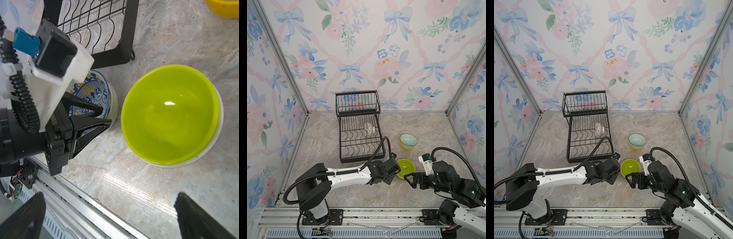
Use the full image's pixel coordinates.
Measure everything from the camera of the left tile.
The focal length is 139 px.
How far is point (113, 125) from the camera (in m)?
0.304
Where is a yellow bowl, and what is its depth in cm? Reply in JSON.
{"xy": [233, 8], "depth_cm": 17.9}
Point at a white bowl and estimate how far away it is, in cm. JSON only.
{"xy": [220, 125], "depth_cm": 13.9}
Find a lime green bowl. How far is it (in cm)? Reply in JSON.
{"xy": [169, 115], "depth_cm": 20.7}
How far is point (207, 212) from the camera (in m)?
0.198
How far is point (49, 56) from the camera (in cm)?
11.3
